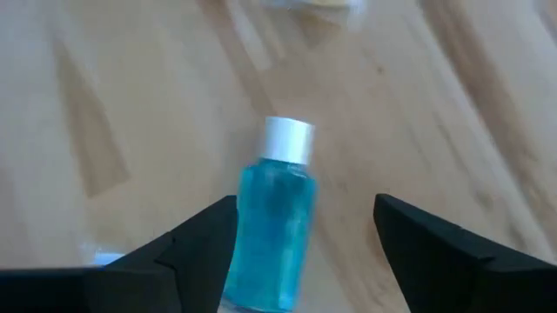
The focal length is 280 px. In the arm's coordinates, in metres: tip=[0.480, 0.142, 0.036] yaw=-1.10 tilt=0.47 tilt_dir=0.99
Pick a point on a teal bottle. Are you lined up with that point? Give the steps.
Teal bottle: pixel (277, 183)
Where the gripper would land: (322, 195)
Error right in the picture ≈ -0.019 m
Error up in the picture ≈ 0.006 m
Picture right, in the arm's axes = (cos(yaw), sin(yaw)) = (cos(-1.10), sin(-1.10)) = (0.454, -0.891)
Picture up, in the arm's axes = (-sin(yaw), cos(yaw)) = (0.891, 0.454)
Move = error right × picture right + error up × picture up = -0.019 × (0.454, -0.891) + 0.006 × (0.891, 0.454) = (-0.003, 0.020) m
Target = tip + move = (0.480, 0.142) + (-0.003, 0.020) = (0.477, 0.162) m
Length of the move = √((-0.003)² + 0.020²) = 0.02022 m
Lined up (within 0.02 m)? 0.02022 ≥ 0.02, so no
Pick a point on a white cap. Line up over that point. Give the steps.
White cap: pixel (289, 133)
Where the gripper would land: (322, 195)
Error right in the picture ≈ -0.013 m
Error up in the picture ≈ 0.030 m
Picture right, in the arm's axes = (cos(yaw), sin(yaw)) = (cos(-1.10), sin(-1.10)) = (0.454, -0.891)
Picture up, in the arm's axes = (-sin(yaw), cos(yaw)) = (0.891, 0.454)
Move = error right × picture right + error up × picture up = -0.013 × (0.454, -0.891) + 0.030 × (0.891, 0.454) = (0.021, 0.025) m
Target = tip + move = (0.480, 0.142) + (0.021, 0.025) = (0.501, 0.167) m
Length of the move = √(0.021² + 0.025²) = 0.033 m
Lined up to begin with (within 0.02 m)? 0.033 ≥ 0.02, so no
